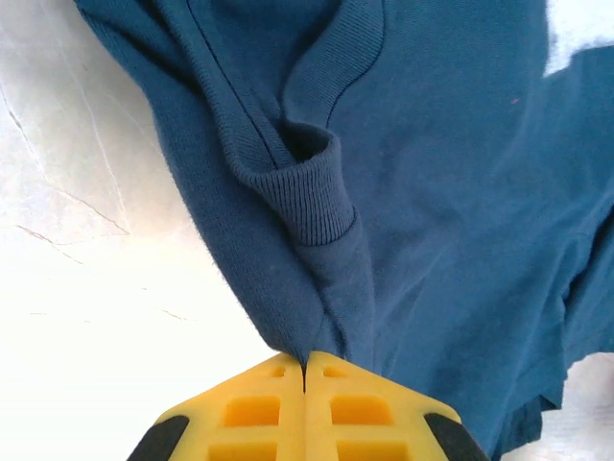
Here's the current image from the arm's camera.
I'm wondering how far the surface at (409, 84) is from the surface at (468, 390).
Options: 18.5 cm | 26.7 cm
18.5 cm
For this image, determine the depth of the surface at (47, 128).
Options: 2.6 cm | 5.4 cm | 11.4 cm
11.4 cm
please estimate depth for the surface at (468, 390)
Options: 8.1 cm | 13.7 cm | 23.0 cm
23.0 cm
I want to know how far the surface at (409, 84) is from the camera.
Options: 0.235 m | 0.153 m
0.153 m
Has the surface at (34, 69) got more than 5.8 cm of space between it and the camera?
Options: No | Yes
Yes
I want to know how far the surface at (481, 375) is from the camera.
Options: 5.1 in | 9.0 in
9.0 in
